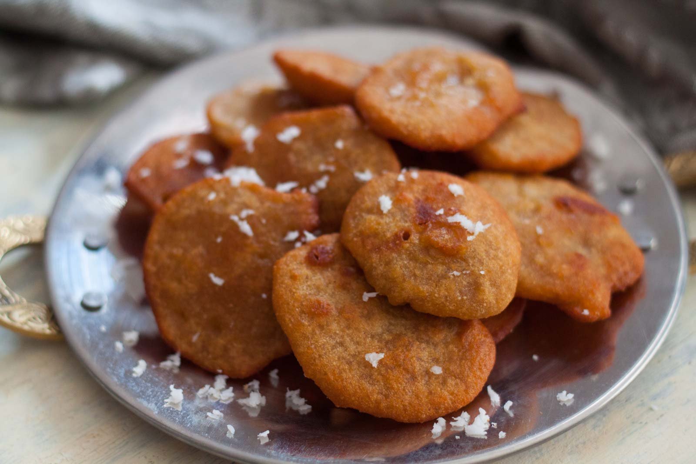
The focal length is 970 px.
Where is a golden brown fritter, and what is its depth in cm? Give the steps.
Pixel: (375, 330)
Opposite edges: (275, 279), (471, 398)
Size in pixels = sqrt((471 - 275)^2 + (398 - 279)^2) = 229 px
Physical size: about 6.2 cm
Depth = focal length * physical size / size in pixels = 970 * 6.2 / 229 = 26.3 cm
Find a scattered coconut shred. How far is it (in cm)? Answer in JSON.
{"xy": [468, 225], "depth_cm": 26.8}
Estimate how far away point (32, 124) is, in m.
0.388
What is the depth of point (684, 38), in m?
0.384
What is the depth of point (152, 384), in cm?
27.4
